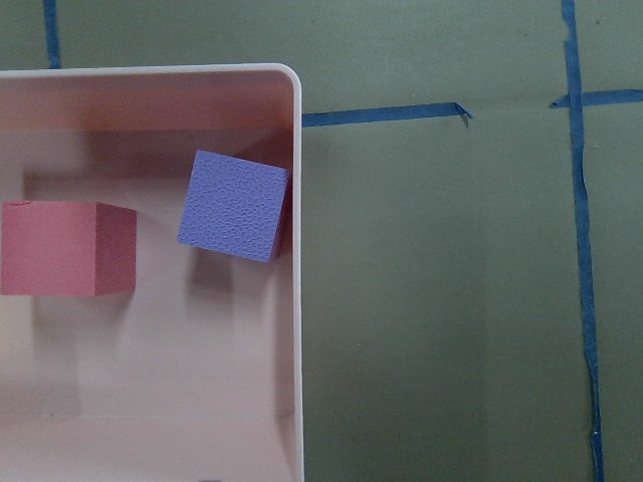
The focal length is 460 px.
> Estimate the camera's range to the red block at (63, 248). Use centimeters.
30 cm
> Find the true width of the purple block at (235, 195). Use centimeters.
6 cm
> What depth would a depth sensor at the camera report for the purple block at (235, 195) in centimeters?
30 cm
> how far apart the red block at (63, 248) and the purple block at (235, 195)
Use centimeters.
11 cm
